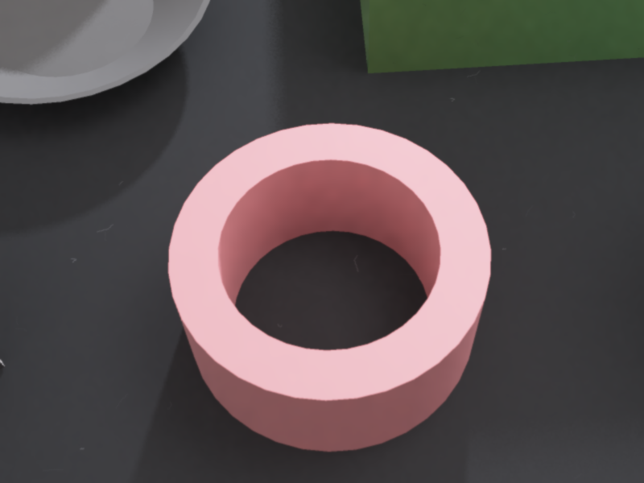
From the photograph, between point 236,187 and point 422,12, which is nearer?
point 236,187

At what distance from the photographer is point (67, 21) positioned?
428 mm

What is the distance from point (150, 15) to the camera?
42.9 centimetres

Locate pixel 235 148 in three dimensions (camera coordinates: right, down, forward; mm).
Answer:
(-38, -40, 390)

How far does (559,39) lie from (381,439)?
7.84 inches

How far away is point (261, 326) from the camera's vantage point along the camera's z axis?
34.4cm

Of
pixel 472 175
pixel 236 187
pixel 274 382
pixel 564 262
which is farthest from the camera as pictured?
pixel 472 175

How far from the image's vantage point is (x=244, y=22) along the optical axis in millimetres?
430

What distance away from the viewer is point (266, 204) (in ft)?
1.101

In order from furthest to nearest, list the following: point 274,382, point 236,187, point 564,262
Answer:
point 564,262, point 236,187, point 274,382

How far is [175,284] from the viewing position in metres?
0.299

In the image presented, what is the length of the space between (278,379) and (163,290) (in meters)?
0.091

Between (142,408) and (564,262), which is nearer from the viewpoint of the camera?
(142,408)

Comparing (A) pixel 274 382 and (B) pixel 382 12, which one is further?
(B) pixel 382 12

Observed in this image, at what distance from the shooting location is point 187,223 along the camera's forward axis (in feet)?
1.024

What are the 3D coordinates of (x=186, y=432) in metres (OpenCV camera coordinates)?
(-0.049, 0.069, 0.322)

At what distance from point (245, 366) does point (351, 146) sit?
94 mm

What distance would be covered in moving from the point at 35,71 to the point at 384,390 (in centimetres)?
23.7

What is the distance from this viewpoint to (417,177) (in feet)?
1.049

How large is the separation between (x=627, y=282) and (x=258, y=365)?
156 millimetres

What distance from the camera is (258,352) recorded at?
0.285 meters

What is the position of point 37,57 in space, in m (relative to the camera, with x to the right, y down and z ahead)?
(-0.132, -0.086, 0.416)

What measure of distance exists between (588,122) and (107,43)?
0.223m
